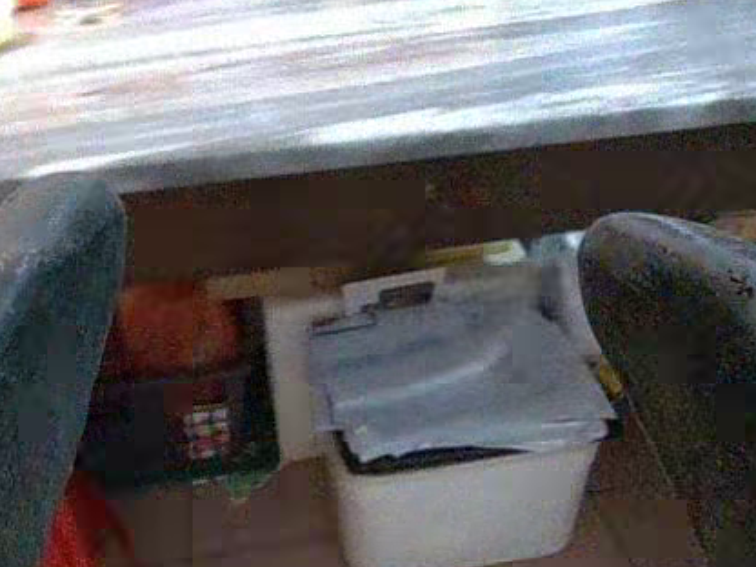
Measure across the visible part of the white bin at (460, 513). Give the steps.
Physical span ≈ 29.3 cm
Opposite edges: (338, 512), (576, 514)
Span in the image = √((576 − 338)² + (514 − 512)²) = 238 px
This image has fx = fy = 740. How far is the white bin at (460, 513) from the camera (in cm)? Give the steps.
Depth = focal length × physical span / span in the image = 740 × 29.3 / 238 = 91.1 cm
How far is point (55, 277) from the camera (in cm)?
7.4
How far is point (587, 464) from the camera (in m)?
0.856
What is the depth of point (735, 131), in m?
0.423
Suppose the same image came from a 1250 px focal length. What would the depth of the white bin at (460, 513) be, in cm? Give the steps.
Depth = focal length × physical span / span in the image = 1250 × 29.3 / 238 = 153.9 cm
